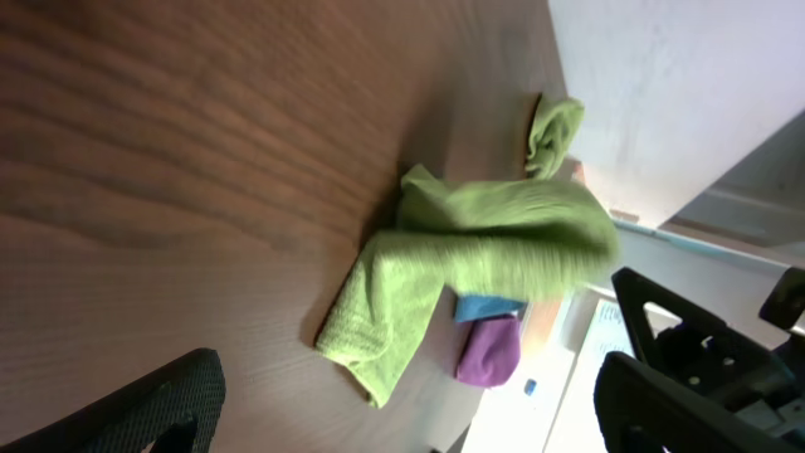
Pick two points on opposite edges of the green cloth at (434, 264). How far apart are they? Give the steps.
Physical size ≈ 21.0 cm
Endpoints: (318, 336), (566, 183)
Size in pixels = sqrt((566 - 318)^2 + (336 - 183)^2) = 291 px
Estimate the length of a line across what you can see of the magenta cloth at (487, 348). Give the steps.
Physical size ≈ 9.2 cm
Endpoints: (468, 341), (518, 360)
Size in pixels = sqrt((518 - 468)^2 + (360 - 341)^2) = 53 px
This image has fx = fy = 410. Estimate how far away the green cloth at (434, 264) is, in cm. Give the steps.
Distance from the camera = focal length * physical size / size in pixels = 410 * 21.0 / 291 = 29.6 cm
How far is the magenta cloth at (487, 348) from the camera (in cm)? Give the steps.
Distance from the camera = focal length * physical size / size in pixels = 410 * 9.2 / 53 = 71.2 cm
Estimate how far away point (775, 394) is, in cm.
22.3
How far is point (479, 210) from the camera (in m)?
0.298
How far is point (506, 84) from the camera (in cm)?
49.0
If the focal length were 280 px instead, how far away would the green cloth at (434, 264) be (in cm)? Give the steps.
Distance from the camera = focal length * physical size / size in pixels = 280 * 21.0 / 291 = 20.2 cm
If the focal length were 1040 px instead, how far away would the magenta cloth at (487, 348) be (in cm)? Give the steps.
Distance from the camera = focal length * physical size / size in pixels = 1040 * 9.2 / 53 = 180.5 cm
